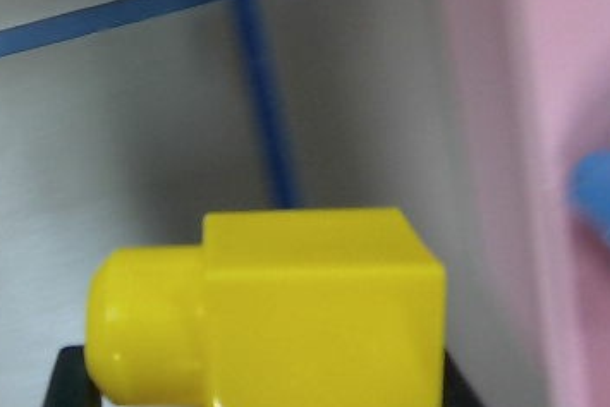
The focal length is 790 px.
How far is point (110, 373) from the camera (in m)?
0.14
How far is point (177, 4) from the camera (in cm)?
30.1
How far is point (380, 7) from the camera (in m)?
0.30
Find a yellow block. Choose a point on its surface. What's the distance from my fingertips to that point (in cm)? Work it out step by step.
Where the fingertips would meet: at (260, 375), depth ≈ 16.0 cm
Yellow block: at (294, 327), depth ≈ 13.0 cm
Ahead = object depth - fingertip depth = 13.0 - 16.0 = -3.0 cm
Right of the fingertips ≈ 0.3 cm
Down from the fingertips ≈ -1.9 cm
Distance = sqrt(ahead^2 + right^2 + down^2) = sqrt((-3.0)^2 + 0.3^2 + (-1.9)^2) = 3.6 cm
